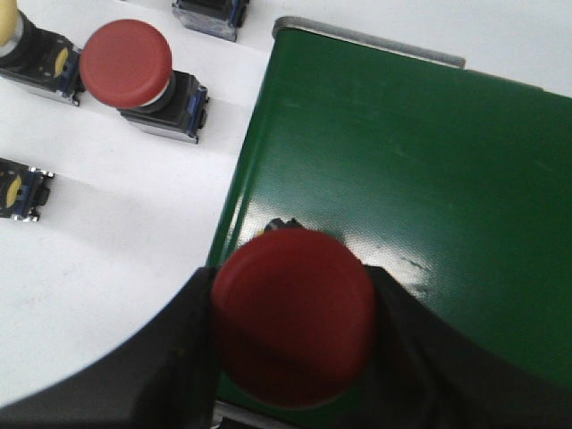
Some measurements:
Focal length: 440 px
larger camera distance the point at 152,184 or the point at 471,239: point at 152,184
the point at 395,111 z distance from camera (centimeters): 17.9
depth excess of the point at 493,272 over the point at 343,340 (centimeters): 7.2
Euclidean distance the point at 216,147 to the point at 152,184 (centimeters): 4.2
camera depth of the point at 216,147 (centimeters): 25.2
